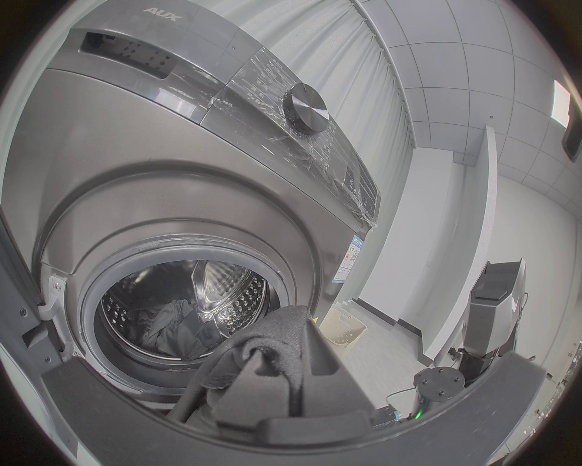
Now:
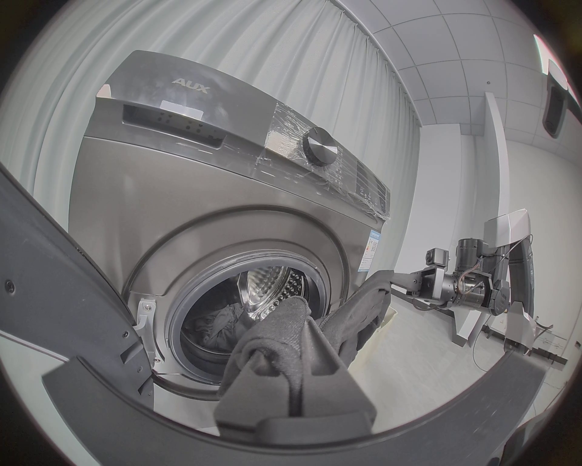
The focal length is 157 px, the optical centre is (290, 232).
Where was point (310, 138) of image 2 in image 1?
[295, 97]
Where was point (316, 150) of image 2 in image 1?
[300, 109]
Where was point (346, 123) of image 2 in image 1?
[343, 126]
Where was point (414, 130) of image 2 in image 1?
[407, 149]
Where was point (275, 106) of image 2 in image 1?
[258, 50]
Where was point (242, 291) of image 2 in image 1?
[197, 285]
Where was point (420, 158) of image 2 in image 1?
[408, 178]
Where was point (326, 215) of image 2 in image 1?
[301, 203]
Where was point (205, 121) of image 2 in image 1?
[159, 45]
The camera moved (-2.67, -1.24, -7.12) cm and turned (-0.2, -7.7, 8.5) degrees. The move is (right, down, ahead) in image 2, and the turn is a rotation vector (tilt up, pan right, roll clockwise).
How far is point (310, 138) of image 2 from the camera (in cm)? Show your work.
Match in image 1: (295, 97)
Lens distortion: too large to triangulate
Depth ≈ 19.8 cm
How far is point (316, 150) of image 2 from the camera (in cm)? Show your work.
Match in image 1: (300, 109)
Lens distortion: too large to triangulate
Depth ≈ 20.3 cm
